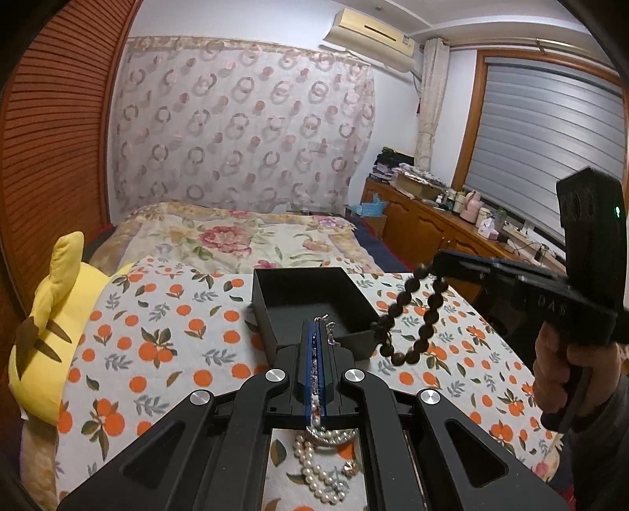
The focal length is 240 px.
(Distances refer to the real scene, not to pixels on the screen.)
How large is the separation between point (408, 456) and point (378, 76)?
2.578 metres

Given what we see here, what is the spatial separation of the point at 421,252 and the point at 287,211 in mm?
1237

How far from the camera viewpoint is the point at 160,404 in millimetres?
169

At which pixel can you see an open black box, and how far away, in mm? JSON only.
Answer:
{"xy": [310, 300], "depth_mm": 354}

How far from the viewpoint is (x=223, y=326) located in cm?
28.0

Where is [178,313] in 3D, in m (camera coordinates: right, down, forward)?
(-0.178, 0.059, 0.277)

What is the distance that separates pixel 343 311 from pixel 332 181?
6.626ft

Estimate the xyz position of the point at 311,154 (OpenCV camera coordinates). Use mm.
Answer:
(-24, -1002, 1981)

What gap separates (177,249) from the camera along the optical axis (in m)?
0.893

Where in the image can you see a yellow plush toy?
[51,326]

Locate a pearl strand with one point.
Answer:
(308,471)

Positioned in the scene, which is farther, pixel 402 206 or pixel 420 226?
pixel 402 206

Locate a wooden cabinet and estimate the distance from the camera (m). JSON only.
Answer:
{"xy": [425, 232], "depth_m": 1.619}

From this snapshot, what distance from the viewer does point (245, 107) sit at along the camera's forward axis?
1586 mm

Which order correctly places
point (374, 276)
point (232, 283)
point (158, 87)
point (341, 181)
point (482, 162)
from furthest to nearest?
point (341, 181) → point (482, 162) → point (158, 87) → point (374, 276) → point (232, 283)

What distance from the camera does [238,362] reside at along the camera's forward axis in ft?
0.793

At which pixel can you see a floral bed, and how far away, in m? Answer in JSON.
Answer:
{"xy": [235, 235], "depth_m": 1.128}

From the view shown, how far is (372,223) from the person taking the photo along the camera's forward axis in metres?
1.983

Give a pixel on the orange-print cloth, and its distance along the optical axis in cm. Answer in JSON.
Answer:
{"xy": [165, 346], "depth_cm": 22.9}

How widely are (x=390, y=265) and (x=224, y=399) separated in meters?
1.165

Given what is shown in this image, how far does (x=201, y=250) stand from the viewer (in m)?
0.936

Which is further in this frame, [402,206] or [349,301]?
[402,206]

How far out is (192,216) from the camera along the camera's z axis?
3.889ft
